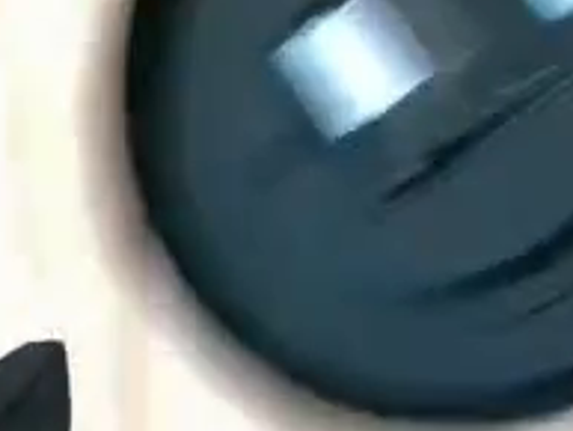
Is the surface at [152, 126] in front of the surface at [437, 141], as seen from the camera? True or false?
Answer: False.
